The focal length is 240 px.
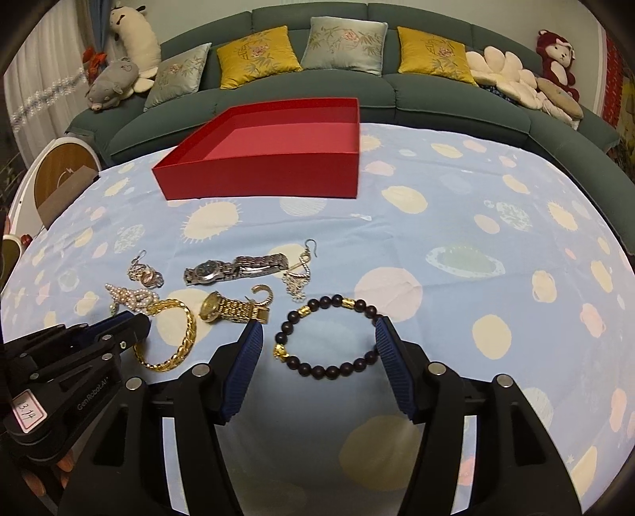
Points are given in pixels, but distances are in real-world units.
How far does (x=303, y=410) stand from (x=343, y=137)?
352 millimetres

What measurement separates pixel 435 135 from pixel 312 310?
378 mm

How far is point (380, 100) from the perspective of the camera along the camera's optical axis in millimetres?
748

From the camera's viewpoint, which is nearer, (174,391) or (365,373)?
(174,391)

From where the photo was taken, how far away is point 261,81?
34.24 inches

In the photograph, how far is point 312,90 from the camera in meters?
0.765

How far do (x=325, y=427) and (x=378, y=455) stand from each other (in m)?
0.034

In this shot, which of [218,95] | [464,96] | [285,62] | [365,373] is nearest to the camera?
[365,373]

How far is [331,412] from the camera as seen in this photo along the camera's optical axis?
0.115m

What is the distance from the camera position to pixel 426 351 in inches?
5.22

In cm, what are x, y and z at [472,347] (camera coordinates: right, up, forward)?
(10.1, -5.9, 12.9)

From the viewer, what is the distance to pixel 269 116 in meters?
0.390

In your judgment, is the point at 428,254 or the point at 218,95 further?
the point at 218,95

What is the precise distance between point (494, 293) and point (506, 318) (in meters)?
0.023

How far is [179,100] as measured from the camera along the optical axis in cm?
90.8

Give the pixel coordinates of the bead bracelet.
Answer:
[330,337]

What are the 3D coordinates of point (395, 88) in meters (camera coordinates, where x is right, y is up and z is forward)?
(0.303, 0.658, 0.748)

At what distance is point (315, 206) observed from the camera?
0.755 feet
